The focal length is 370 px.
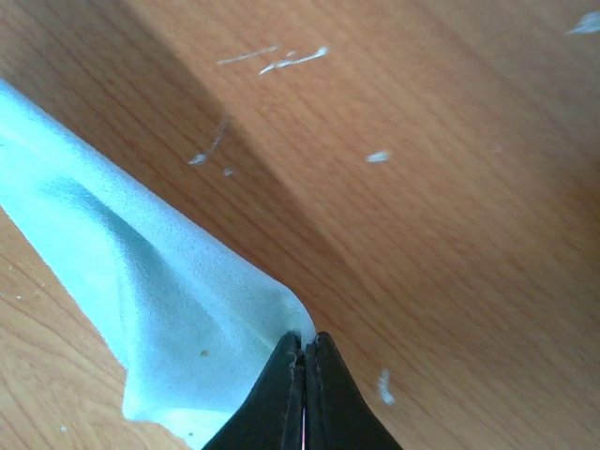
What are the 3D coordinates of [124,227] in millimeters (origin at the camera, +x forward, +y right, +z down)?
(99, -47, 1)

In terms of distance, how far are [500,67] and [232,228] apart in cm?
9.1

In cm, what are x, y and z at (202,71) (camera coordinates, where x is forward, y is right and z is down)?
(11.1, -3.0, -4.6)

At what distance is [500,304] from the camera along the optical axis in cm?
10.7

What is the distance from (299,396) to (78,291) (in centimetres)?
7.7

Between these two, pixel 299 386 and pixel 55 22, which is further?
pixel 55 22

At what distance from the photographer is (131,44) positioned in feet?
0.369

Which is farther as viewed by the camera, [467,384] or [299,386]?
[467,384]

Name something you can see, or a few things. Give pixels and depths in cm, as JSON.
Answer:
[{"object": "cloth", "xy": [141, 281], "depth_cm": 9.8}]

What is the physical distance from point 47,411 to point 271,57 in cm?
13.4

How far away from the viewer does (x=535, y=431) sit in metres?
0.107

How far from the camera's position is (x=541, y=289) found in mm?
105

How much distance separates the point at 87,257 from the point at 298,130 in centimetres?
7.0

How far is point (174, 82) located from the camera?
112 millimetres

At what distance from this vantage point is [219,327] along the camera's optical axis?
0.099m

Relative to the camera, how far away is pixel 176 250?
96 millimetres

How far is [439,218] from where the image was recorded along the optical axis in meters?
0.107
